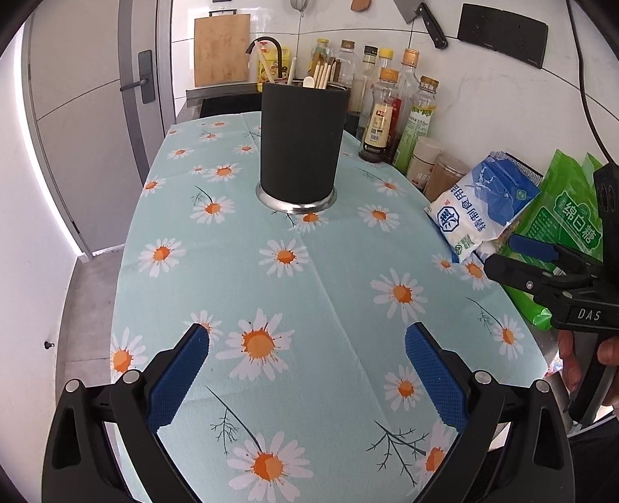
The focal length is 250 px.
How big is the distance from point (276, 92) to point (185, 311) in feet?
0.81

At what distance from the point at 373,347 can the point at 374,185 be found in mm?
288

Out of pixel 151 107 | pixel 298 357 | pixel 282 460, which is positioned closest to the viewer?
pixel 282 460

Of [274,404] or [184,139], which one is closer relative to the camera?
[274,404]

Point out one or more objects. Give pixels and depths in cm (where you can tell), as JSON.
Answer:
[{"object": "black utensil holder", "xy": [301, 147], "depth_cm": 26.7}, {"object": "green bag", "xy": [562, 222]}, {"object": "daisy-print cloth", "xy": [327, 270], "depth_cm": 26.4}, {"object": "cleaver", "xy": [421, 10]}, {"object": "pale spoon-like handle", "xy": [308, 81], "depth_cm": 27.7}, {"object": "wooden cutting board", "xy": [222, 49]}]

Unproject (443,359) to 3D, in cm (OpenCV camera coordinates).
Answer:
(5.1, 4.1, 7.7)

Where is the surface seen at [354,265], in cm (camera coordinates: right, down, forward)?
(5.1, 1.6, 27.2)

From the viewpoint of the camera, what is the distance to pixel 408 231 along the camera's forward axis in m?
0.33

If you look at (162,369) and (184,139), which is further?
(184,139)

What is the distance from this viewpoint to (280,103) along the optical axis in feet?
0.77

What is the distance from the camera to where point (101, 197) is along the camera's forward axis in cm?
104.8

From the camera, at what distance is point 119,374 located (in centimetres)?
15.1

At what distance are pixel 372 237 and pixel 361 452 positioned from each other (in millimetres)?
244

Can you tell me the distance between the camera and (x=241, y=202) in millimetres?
332

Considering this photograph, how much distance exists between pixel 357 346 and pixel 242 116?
0.70 meters

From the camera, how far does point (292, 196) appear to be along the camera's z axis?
318 mm

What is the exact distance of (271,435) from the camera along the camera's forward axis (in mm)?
144

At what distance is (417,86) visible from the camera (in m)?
0.35
